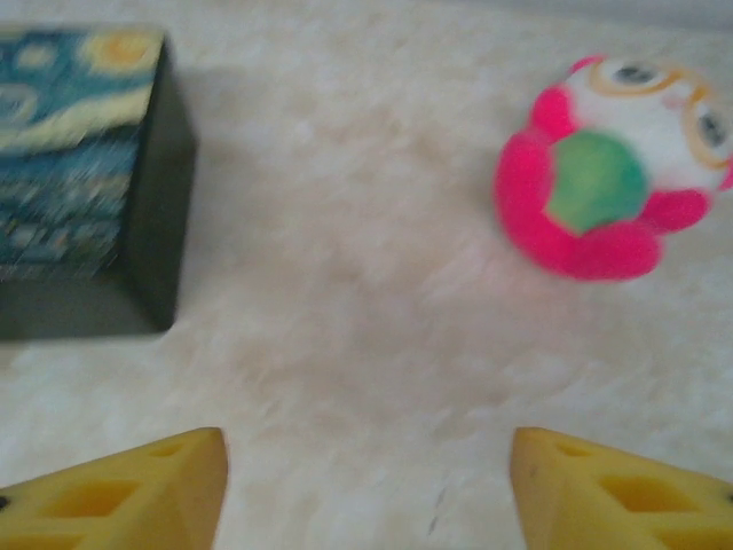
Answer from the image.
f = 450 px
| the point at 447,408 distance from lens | 263 mm |
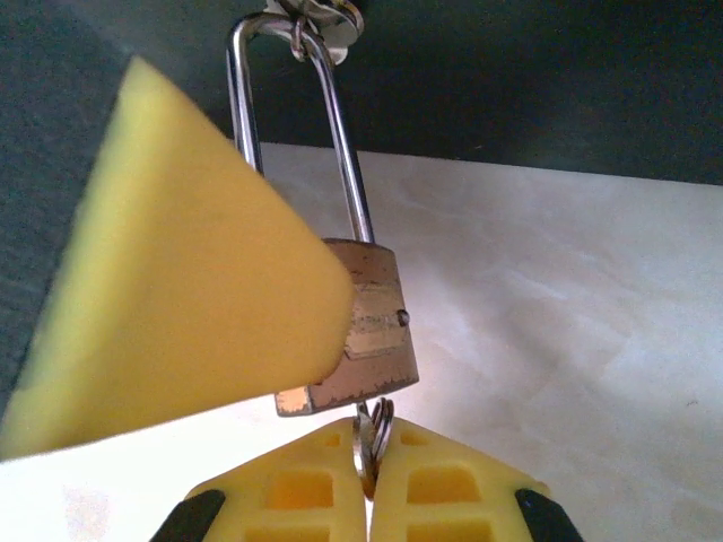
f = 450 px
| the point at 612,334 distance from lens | 108 mm |
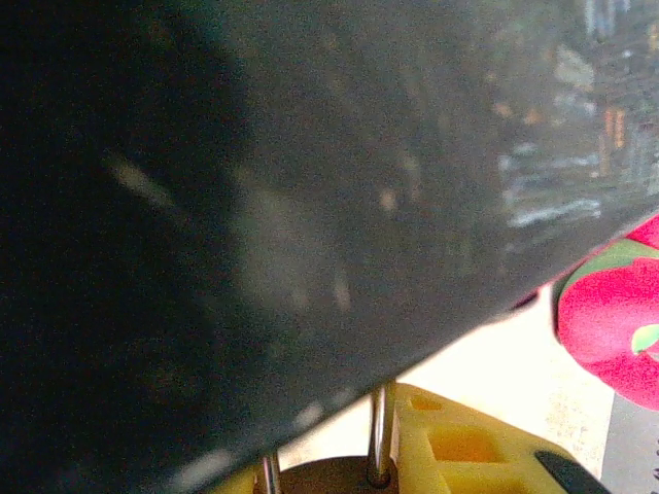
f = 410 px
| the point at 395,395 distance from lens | 81 mm |
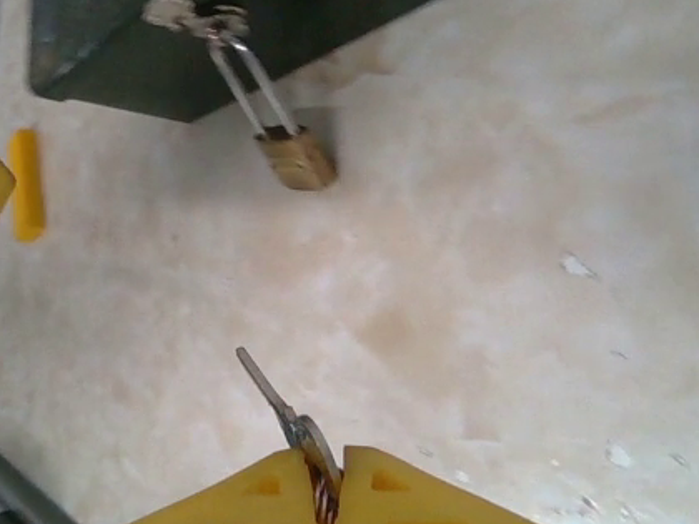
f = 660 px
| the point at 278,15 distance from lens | 241 mm |
